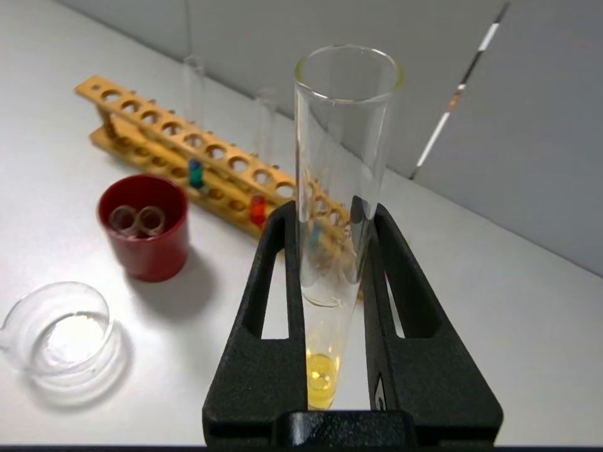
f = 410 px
Query: Do you think point <412, 177> or point <599, 196> is closer to the camera? Use a full sentence.
Result: Between point <412, 177> and point <599, 196>, the one closer to the camera is point <599, 196>.
Query: Tell me the distance from the viewpoint to point <276, 233>. Use a full sentence.
Result: Relative to the camera, point <276, 233> sits at a depth of 131 mm.
Query: I'm wondering how far point <401, 425> is from point <146, 242>. Use a full sentence.
Result: The distance from point <146, 242> to point <401, 425> is 328 mm.
Query: how far is it point <276, 233> to point <553, 275>
Use a full sentence.
Result: The real-world distance between point <276, 233> and point <553, 275> is approximately 524 mm.
